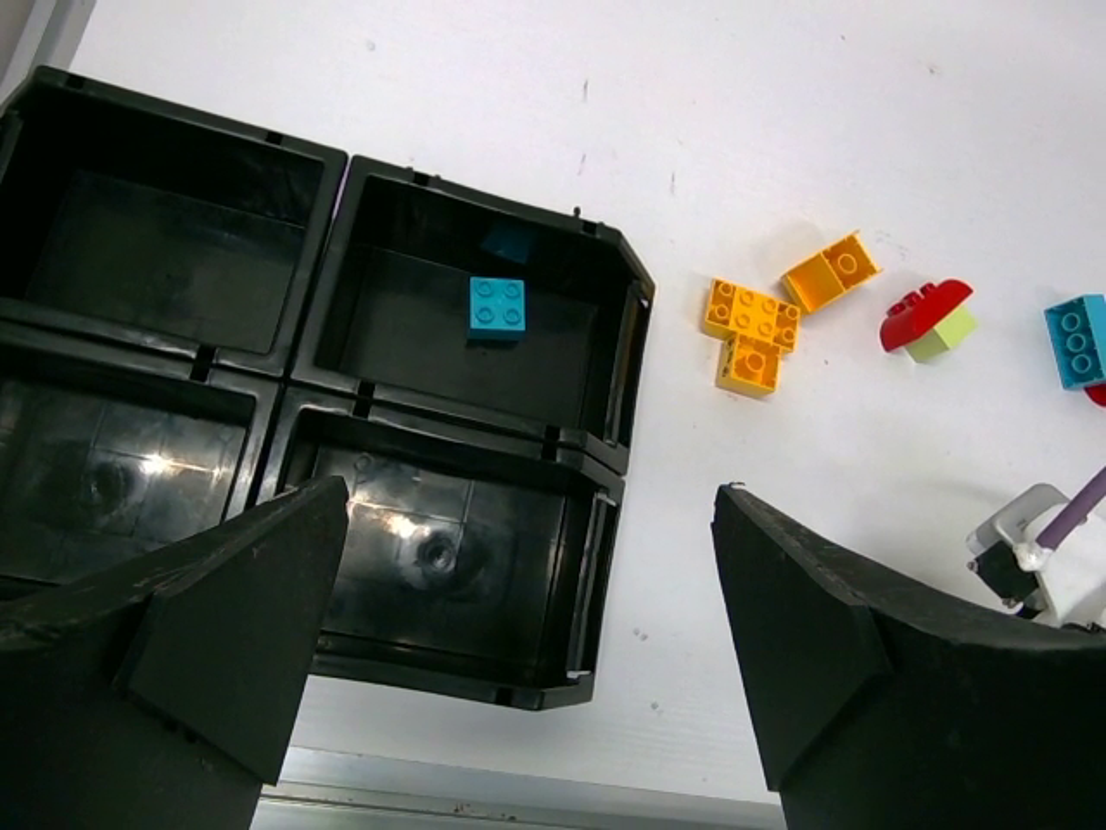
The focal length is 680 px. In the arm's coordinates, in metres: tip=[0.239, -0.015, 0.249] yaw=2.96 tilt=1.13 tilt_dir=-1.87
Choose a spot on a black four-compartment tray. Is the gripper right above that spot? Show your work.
Black four-compartment tray: pixel (315, 377)
Where the gripper would land: (439, 548)
Offset right in the picture ~ -0.065 m
Offset up in the picture ~ 0.070 m
Picture right, in the arm's axes = (cos(yaw), sin(yaw)) = (cos(2.96), sin(2.96)) = (-0.984, 0.181)
Picture up, in the arm's axes = (-sin(yaw), cos(yaw)) = (-0.181, -0.984)
Move = offset right * picture right + offset up * picture up = -0.065 * (-0.984, 0.181) + 0.070 * (-0.181, -0.984) = (0.051, -0.081) m
New position = tip + move = (0.239, -0.015) + (0.051, -0.081) = (0.290, -0.096) m
Distance to move = sqrt(0.051**2 + (-0.081)**2) = 0.096 m
Lined up (within 0.02 m)? 0.096 >= 0.02, so no
